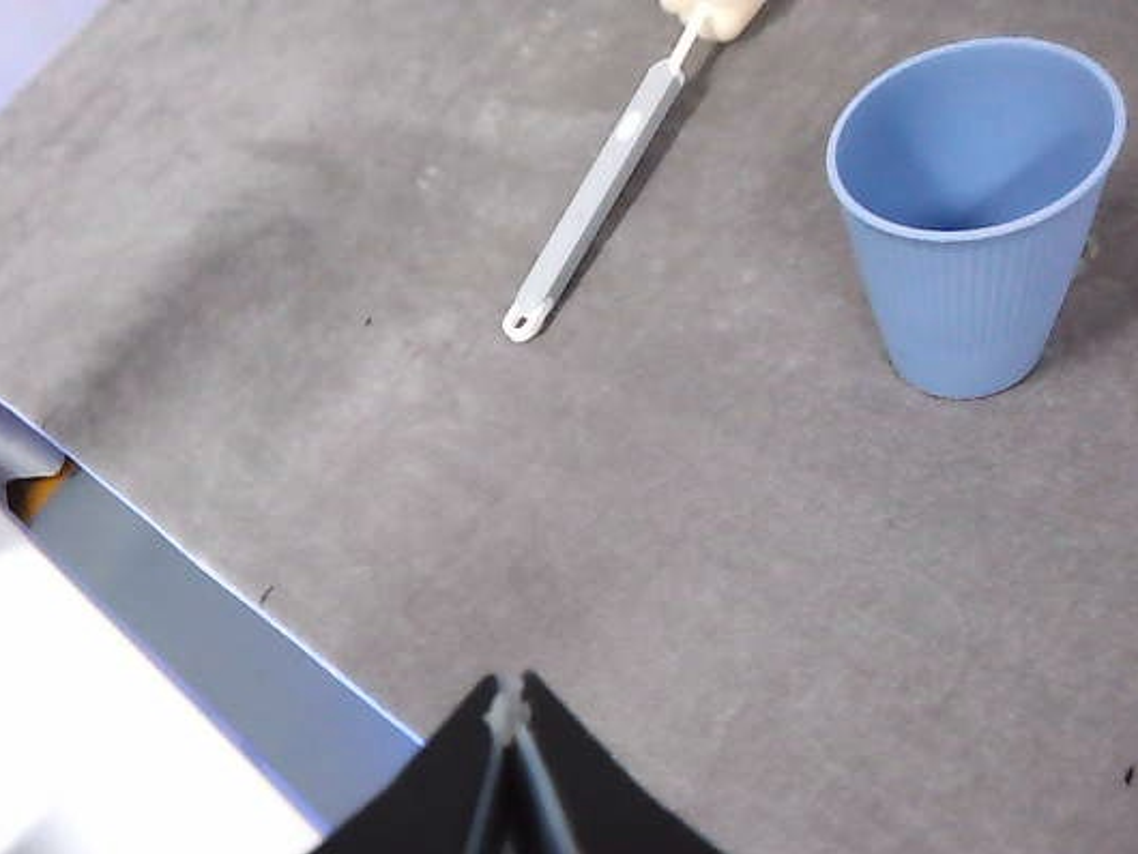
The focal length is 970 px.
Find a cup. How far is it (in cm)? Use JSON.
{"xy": [973, 155], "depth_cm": 34.4}
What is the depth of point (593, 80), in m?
0.536
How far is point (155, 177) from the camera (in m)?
0.660
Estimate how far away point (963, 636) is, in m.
0.335
